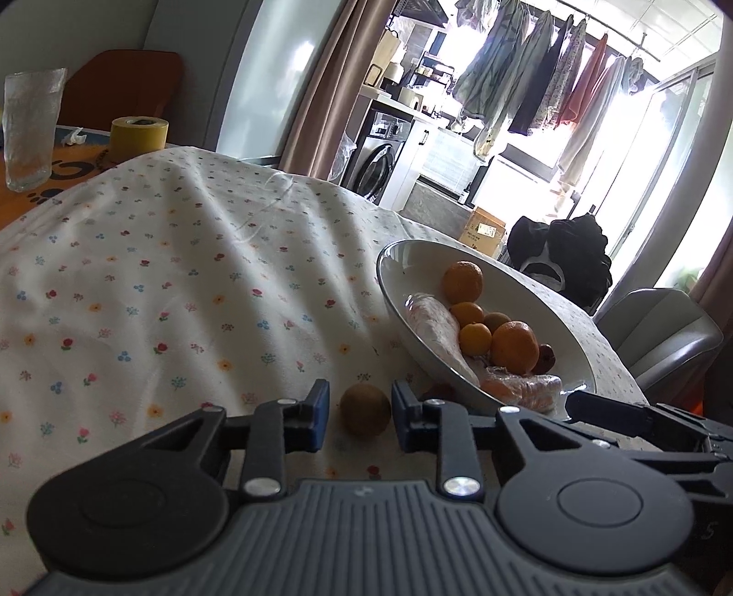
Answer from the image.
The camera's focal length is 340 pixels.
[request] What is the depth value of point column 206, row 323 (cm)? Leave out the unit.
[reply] 18
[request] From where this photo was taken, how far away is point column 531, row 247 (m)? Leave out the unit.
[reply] 1.10
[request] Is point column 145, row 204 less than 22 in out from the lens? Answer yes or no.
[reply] yes
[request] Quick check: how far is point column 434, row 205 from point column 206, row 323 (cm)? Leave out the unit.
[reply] 269
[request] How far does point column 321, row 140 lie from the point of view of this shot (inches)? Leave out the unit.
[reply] 44
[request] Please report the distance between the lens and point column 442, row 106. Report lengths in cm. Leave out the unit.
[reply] 232
